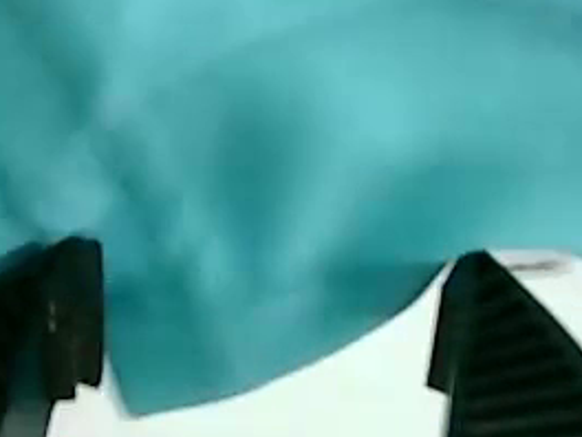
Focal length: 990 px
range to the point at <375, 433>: 18cm
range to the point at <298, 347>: 15cm
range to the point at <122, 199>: 13cm
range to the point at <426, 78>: 13cm
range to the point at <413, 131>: 14cm
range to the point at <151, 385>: 15cm
